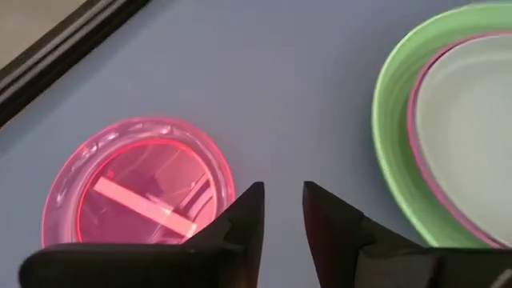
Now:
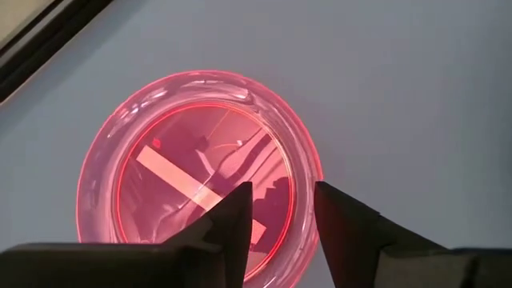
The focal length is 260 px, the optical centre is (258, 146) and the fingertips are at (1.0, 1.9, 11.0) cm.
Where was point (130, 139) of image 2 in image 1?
[90, 170]
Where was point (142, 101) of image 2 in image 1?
[99, 141]
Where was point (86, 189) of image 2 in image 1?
[52, 208]
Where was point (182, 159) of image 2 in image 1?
[136, 186]
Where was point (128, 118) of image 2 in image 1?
[88, 154]
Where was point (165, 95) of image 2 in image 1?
[116, 137]
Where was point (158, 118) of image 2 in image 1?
[112, 153]
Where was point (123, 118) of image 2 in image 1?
[85, 154]
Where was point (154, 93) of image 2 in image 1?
[108, 135]
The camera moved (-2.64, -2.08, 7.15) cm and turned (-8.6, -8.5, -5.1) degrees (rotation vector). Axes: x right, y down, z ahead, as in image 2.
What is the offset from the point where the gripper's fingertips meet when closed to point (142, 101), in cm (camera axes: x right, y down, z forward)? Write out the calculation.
In image 1: (99, 141)
Lens distortion: small
With the camera's turn undone = (99, 141) rotated by (8.6, 8.5, 5.1) degrees = (148, 92)
Parallax in y = 92 - 101 = -9 px, too small to triangulate
Depth ~ 18.0 cm
Right of the camera = (x - centre x) * depth / focal length = (142 - 258) * 18.0 / 260 = -8.0 cm
Down from the camera = (y - centre y) * depth / focal length = (101 - 146) * 18.0 / 260 = -3.1 cm
Offset = (right, down, depth) - fingertips = (-8.0, -3.1, 18.0) - (1.0, 1.9, 11.0) = (-9.0, -5.0, 7.0) cm
Between the fingers? no
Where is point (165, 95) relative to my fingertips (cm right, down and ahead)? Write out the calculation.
In image 1: (116, 137)
Lens distortion: small
With the camera's turn undone = (116, 137) rotated by (8.6, 8.5, 5.1) degrees = (163, 89)
Parallax in y = 89 - 95 = -6 px, too small to triangulate
Depth ~ 18.1 cm
Right of the camera = (x - centre x) * depth / focal length = (165 - 258) * 18.1 / 260 = -6.5 cm
Down from the camera = (y - centre y) * depth / focal length = (95 - 146) * 18.1 / 260 = -3.6 cm
Offset = (right, down, depth) - fingertips = (-6.5, -3.6, 18.1) - (1.0, 1.9, 11.0) = (-7.5, -5.5, 7.1) cm
Between the fingers? no
